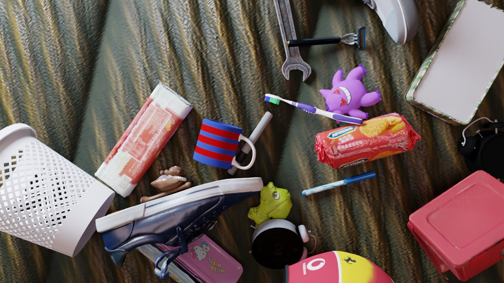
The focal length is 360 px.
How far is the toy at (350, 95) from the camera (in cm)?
65.2
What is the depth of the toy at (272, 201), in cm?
68.5
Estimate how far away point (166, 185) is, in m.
0.674
